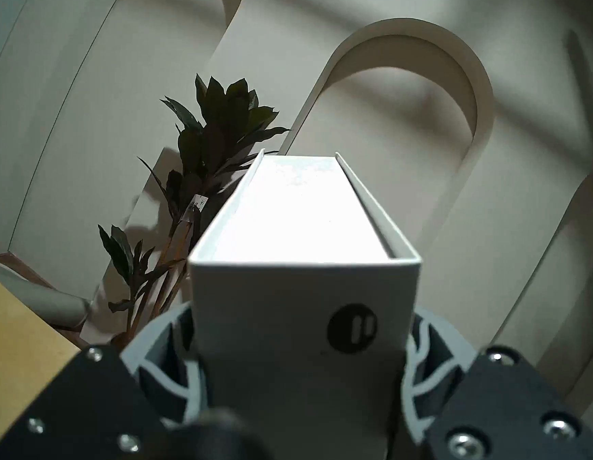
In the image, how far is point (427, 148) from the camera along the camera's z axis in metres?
1.574

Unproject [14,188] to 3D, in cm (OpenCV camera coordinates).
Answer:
(-163.2, -21.8, 171.2)

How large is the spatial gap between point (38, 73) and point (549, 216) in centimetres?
265.3

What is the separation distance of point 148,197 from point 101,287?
0.537 m

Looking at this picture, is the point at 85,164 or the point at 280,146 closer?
the point at 280,146

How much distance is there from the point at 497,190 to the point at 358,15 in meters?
0.995

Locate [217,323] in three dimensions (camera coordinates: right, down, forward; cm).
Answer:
(-1.9, 2.2, 7.9)

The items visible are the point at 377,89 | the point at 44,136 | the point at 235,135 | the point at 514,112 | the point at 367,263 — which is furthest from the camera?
the point at 44,136

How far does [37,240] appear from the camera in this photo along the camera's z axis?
1850 millimetres

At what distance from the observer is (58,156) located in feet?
5.783

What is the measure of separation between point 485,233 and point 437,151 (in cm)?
45.6

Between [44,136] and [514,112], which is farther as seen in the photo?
[44,136]

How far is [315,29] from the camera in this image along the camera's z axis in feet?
4.498

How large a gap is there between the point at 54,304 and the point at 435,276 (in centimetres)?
179.2

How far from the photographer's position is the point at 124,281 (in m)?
1.621

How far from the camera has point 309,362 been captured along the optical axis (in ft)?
0.271

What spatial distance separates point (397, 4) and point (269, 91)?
70.1 cm

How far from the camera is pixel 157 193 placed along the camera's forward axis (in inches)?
60.65

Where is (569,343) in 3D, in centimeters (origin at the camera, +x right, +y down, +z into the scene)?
(151.0, 65.7, 162.7)

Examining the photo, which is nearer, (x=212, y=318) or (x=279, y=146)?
(x=212, y=318)

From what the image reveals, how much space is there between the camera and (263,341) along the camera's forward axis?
3.18 inches

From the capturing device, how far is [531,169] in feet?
4.456

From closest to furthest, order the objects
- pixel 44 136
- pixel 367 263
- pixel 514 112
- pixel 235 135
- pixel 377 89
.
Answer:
1. pixel 367 263
2. pixel 235 135
3. pixel 514 112
4. pixel 377 89
5. pixel 44 136
